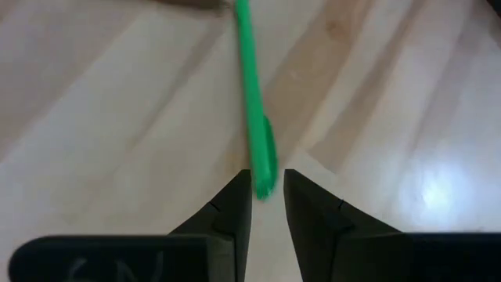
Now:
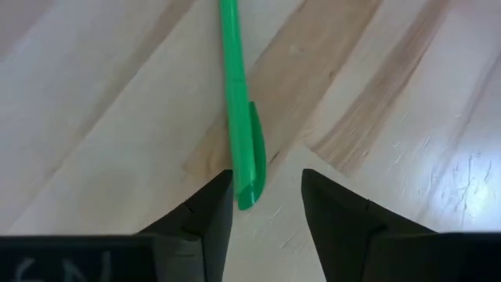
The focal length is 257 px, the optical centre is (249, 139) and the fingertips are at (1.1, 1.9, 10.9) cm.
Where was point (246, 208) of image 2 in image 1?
[264, 198]
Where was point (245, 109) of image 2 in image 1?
[260, 120]
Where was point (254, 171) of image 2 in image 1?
[268, 169]
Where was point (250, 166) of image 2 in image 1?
[266, 165]
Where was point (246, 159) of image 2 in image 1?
[262, 160]
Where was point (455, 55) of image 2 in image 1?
[410, 81]
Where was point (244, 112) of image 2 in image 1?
[260, 123]
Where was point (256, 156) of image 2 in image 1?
[270, 158]
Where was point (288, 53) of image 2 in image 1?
[290, 78]
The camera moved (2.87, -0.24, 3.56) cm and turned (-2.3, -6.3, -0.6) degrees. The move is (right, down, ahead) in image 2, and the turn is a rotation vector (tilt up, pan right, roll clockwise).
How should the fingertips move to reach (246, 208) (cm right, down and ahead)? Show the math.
In image 1: (264, 198)
Lens distortion: small
Without the rotation = (264, 198) rotated by (2.3, 6.3, 0.6) degrees = (292, 188)
Disparity in x = 292 - 246 = 46 px
Pixels from centre = 292 - 249 = 43 px
Depth = (focal length * move right - pixels from centre * move ahead) / disparity = (257 * 2.87 - 43 * 3.56) / 46 = (737.59 - 153.08) / 46 = 584.51 / 46 = 12.7 cm
Right of the camera = (x - centre x) * depth / focal length = (246 - 249) * 12.7 / 257 = -0.1 cm
Down from the camera = (y - centre y) * depth / focal length = (208 - 139) * 12.7 / 257 = 3.4 cm
Offset = (right, down, depth) - fingertips = (-0.1, 3.4, 12.7) - (1.1, 1.9, 10.9) = (-1.2, 1.5, 1.8) cm
Between the fingers? no
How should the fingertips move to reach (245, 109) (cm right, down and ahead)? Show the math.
In image 1: (260, 120)
Lens distortion: small
Without the rotation = (260, 120) rotated by (2.3, 6.3, 0.6) degrees = (289, 110)
Disparity in x = 289 - 245 = 44 px
Pixels from centre = 289 - 249 = 40 px
Depth = (focal length * move right - pixels from centre * move ahead) / disparity = (257 * 2.87 - 40 * 3.56) / 44 = (737.59 - 142.4) / 44 = 595.19 / 44 = 13.5 cm
Right of the camera = (x - centre x) * depth / focal length = (245 - 249) * 13.5 / 257 = -0.2 cm
Down from the camera = (y - centre y) * depth / focal length = (109 - 139) * 13.5 / 257 = -1.6 cm
Offset = (right, down, depth) - fingertips = (-0.2, -1.6, 13.5) - (1.1, 1.9, 10.9) = (-1.3, -3.5, 2.6) cm
Between the fingers? no
